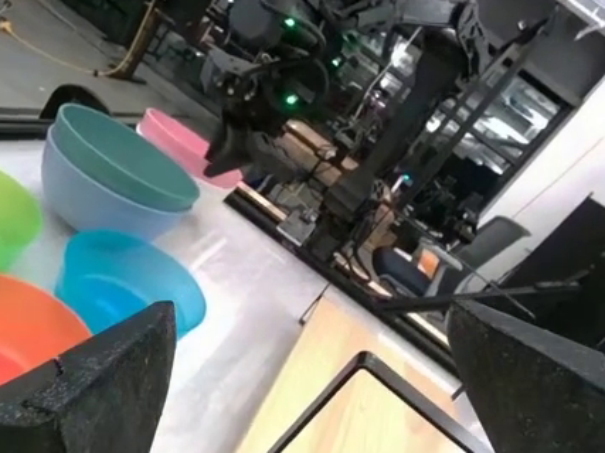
Operator: Camera distance of the spot at [148, 146]?
Robot: 47.2cm.
Operator: What is the Euclidean distance between the spot at [84, 37] and the spot at [285, 169]?
Robot: 411.1cm.
Operator: Give me the range from the camera to the spot at [81, 266].
Robot: 35.3cm.
Operator: What's the depth to the spot at [84, 37]?
Robot: 382.0cm.
Operator: Which is more close to camera, the spot at [539, 198] or the spot at [240, 282]?
Robot: The spot at [240, 282].
